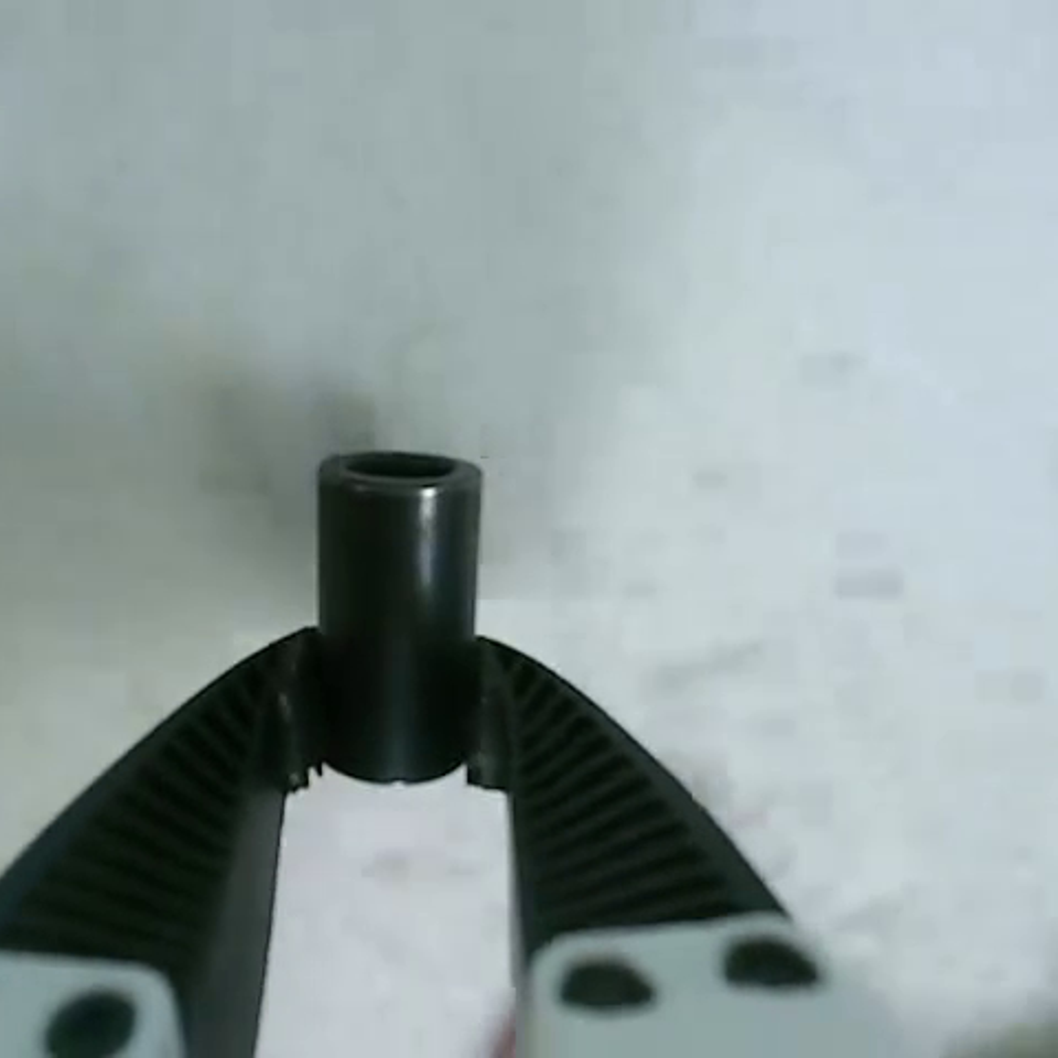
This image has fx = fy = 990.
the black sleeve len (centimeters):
4
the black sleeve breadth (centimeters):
2
